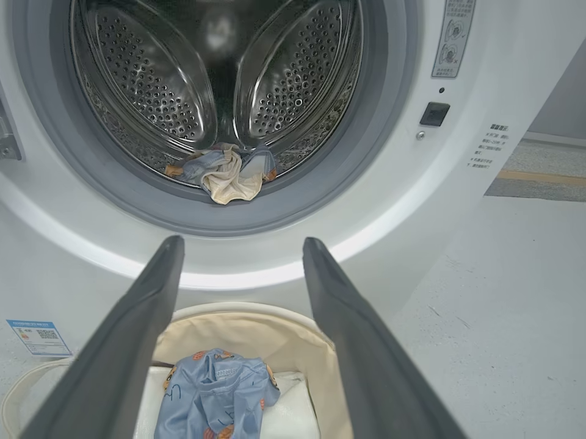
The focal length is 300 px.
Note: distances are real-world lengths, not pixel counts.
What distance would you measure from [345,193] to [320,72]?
1.191 ft

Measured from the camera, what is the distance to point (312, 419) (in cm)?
43.7

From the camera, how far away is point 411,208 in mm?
366

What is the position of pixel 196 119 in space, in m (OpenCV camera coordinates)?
(-0.208, -0.215, 0.619)

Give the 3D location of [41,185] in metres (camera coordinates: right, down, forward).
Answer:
(-0.260, -0.035, 0.276)

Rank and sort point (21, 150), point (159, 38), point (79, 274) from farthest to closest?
point (159, 38)
point (79, 274)
point (21, 150)

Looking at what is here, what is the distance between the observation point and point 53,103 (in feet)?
0.75

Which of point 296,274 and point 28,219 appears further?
point 296,274

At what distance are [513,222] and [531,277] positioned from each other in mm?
276

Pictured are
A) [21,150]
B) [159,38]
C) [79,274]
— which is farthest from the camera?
[159,38]

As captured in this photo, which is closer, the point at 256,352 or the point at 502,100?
the point at 502,100

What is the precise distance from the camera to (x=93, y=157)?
0.27m

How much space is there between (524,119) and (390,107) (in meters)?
0.13

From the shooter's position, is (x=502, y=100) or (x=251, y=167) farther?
(x=251, y=167)

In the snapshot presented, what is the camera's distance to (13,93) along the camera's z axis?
0.22m

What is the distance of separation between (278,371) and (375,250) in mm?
258

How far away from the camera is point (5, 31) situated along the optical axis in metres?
0.19

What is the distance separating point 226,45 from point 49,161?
40.1cm

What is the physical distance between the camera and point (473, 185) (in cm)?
35.7

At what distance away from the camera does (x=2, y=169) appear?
0.26 metres

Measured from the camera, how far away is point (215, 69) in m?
0.56

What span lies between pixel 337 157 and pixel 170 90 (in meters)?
0.42

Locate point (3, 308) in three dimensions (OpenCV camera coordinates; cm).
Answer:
(-40.6, 12.7, 36.6)
